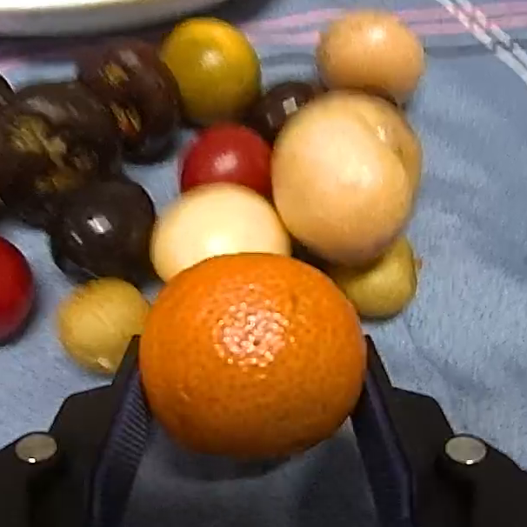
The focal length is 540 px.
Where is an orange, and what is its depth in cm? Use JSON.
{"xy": [249, 355], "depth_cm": 9.0}
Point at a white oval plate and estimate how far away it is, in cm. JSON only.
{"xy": [110, 10], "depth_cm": 20.1}
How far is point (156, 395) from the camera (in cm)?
9.6
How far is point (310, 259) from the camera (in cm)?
14.7
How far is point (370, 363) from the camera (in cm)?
10.4
